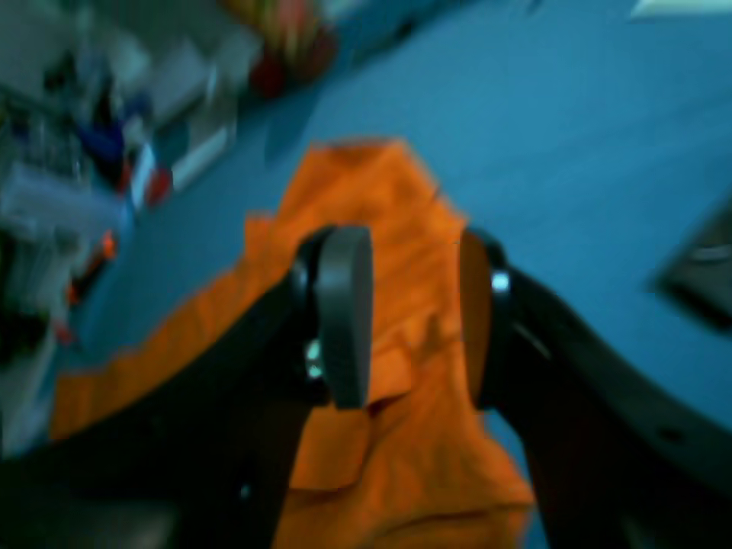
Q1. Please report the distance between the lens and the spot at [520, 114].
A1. approx. 247mm

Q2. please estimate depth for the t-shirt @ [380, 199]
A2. approx. 302mm

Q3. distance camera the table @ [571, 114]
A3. approx. 225mm

